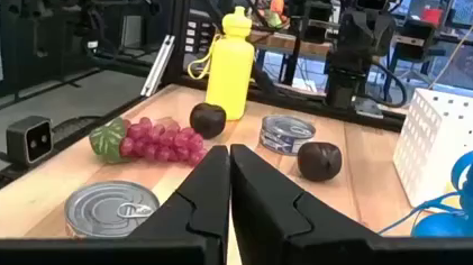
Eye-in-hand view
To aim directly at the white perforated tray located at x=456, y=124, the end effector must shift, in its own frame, down.
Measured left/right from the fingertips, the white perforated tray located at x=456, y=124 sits 28.0 centimetres to the right.
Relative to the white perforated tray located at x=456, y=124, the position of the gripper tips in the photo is lower.
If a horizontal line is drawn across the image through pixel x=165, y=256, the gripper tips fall above it.
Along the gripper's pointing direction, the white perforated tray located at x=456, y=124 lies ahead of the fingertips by 28.4 centimetres.
